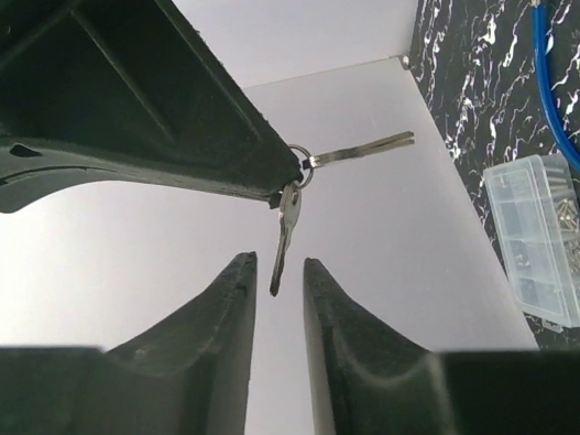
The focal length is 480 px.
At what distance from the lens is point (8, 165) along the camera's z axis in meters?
0.15

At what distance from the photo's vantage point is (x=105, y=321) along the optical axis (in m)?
0.82

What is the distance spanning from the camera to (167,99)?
0.453ft

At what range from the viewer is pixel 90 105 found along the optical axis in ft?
0.47

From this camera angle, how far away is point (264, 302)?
0.82 m

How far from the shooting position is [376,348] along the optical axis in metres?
0.08

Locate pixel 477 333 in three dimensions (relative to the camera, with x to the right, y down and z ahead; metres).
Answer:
(0.301, 0.185, 0.769)

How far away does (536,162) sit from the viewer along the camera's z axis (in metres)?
0.55

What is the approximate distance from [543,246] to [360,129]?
484mm

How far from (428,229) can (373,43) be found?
42.7 centimetres

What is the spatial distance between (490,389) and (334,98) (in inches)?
40.24

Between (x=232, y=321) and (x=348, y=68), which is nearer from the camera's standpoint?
(x=232, y=321)

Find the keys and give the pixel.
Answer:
(302, 172)

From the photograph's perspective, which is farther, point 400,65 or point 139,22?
point 400,65

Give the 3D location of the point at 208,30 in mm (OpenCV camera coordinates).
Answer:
(-155, -356, 894)

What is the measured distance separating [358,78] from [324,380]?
1.02 m

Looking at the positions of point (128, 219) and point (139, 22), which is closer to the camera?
point (139, 22)

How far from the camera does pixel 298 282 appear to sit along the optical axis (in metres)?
0.83
